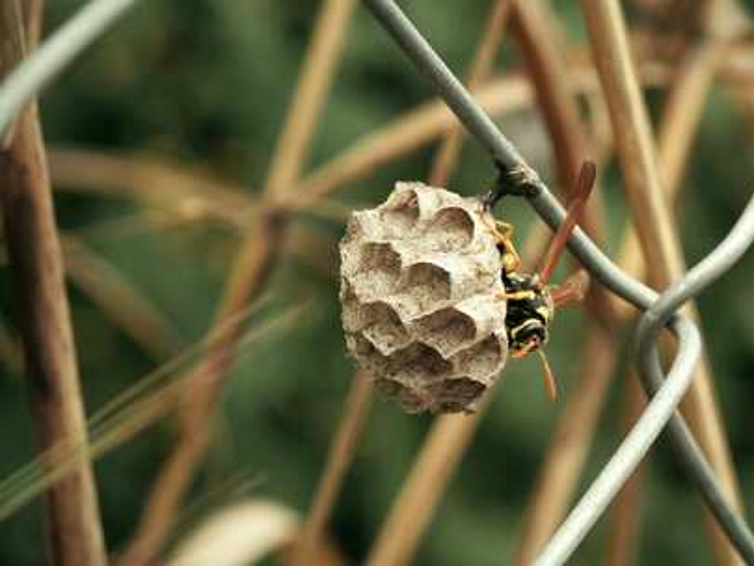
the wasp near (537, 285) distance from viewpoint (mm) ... 264
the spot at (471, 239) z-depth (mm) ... 254
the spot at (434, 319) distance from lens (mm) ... 253
